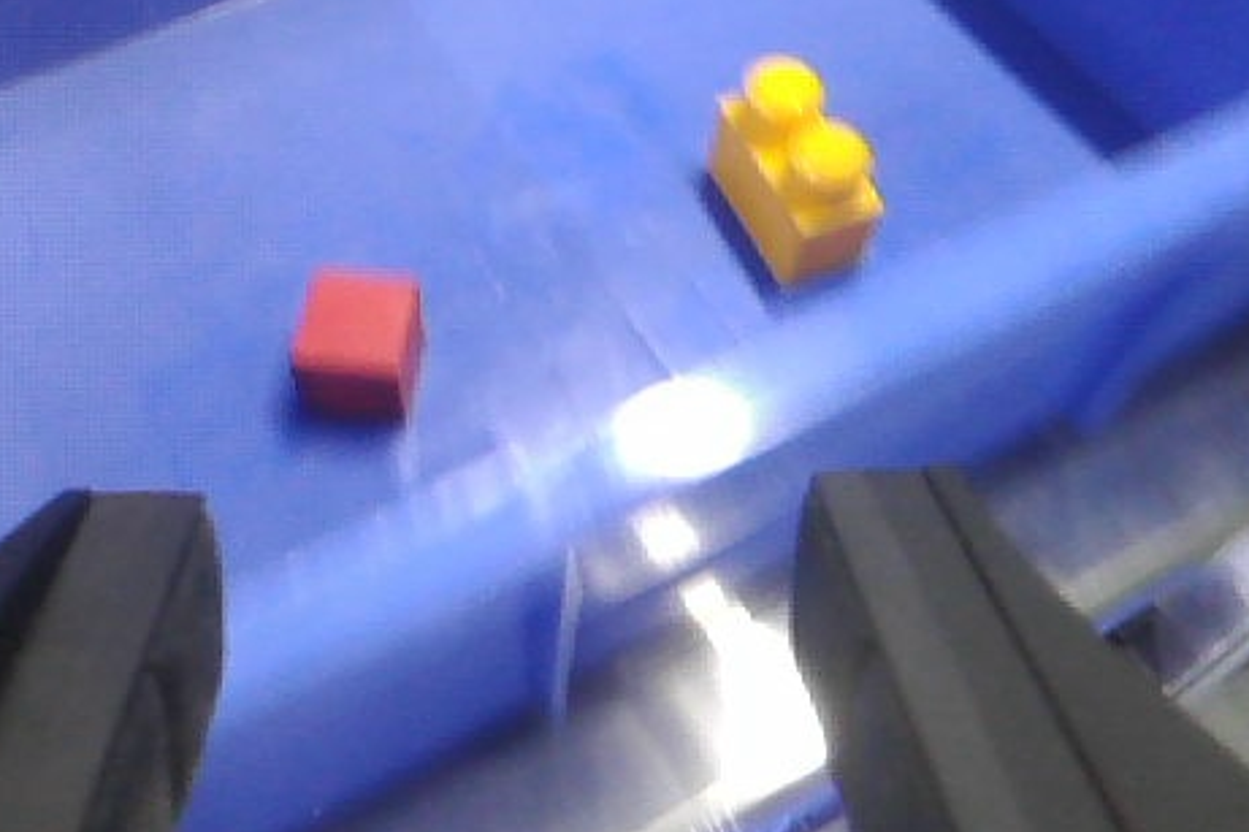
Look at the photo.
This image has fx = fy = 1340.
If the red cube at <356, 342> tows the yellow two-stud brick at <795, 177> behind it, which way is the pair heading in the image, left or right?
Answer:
Left.
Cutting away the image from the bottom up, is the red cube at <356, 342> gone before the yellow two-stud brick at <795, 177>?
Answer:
Yes.
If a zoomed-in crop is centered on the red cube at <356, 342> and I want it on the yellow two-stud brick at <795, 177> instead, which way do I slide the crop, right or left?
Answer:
Right.
